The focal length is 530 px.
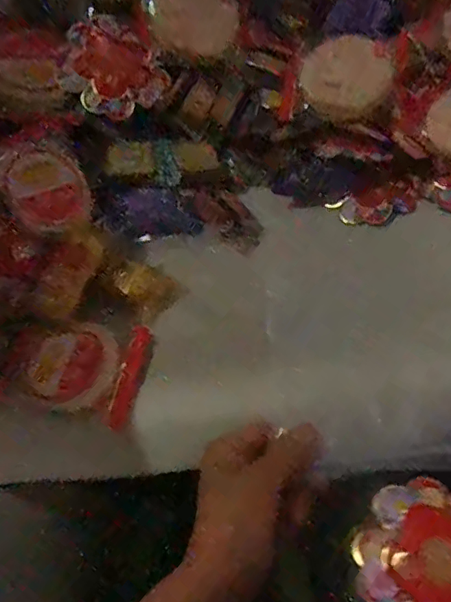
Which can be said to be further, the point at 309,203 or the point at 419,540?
the point at 309,203

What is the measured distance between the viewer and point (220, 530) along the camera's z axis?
1.103ft

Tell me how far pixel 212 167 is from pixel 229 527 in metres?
0.316

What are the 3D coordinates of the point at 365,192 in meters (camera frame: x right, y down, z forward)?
(0.126, -0.097, 0.479)

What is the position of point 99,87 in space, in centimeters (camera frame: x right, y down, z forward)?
(-10.9, -18.6, 48.5)

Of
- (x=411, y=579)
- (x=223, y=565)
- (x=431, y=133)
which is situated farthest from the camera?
(x=431, y=133)

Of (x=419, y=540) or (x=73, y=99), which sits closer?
(x=419, y=540)

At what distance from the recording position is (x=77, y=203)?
47.1 centimetres

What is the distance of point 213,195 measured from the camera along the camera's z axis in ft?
1.627

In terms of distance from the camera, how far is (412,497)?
0.316m

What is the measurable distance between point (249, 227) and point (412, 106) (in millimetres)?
179

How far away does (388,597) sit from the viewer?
29.2cm

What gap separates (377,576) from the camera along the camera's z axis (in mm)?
298

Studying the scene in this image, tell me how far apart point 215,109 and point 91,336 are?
0.239 m

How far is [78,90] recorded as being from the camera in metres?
0.481

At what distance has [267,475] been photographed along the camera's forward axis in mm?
352

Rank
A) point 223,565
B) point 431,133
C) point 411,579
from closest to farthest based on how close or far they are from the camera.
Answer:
point 411,579
point 223,565
point 431,133

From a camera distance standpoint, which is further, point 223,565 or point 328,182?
point 328,182

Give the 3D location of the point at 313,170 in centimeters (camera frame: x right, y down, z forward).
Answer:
(8.1, -11.9, 49.1)

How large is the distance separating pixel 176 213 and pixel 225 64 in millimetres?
146

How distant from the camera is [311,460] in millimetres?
355

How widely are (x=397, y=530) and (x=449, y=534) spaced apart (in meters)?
0.030

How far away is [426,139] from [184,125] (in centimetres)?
21.7
